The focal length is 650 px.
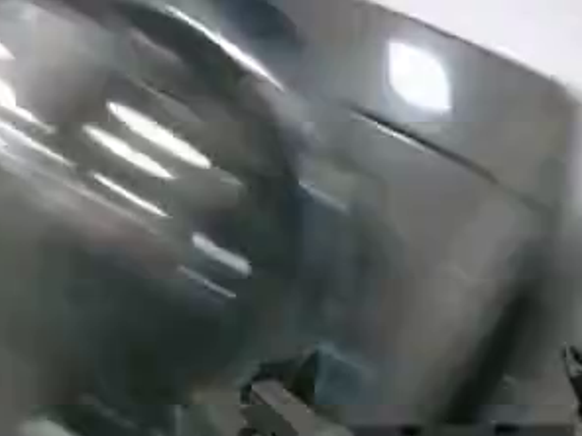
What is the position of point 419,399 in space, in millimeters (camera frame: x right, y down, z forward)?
(130, 183, 645)

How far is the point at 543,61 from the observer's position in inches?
27.03

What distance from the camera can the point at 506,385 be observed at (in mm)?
599

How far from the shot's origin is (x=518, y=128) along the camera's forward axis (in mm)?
665

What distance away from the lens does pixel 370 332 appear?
670 millimetres

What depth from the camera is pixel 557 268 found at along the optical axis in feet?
2.06

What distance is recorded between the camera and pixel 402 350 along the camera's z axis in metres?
0.66

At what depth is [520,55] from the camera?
69.7cm

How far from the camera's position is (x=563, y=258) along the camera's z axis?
2.046 feet

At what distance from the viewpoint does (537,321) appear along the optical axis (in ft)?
2.00

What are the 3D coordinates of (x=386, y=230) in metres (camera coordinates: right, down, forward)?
(0.103, 0.014, 0.691)
